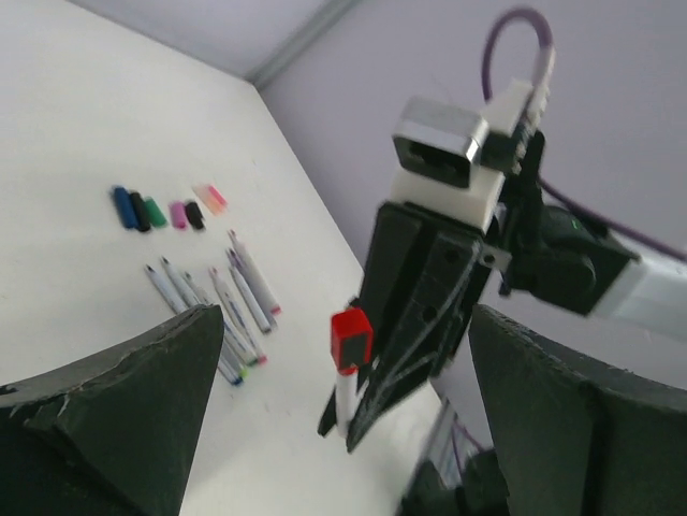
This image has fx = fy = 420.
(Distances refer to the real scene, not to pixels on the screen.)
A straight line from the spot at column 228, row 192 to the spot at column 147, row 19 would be 30cm long.
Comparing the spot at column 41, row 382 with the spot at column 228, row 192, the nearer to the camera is the spot at column 41, row 382.
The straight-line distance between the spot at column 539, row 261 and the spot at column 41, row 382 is 28cm.
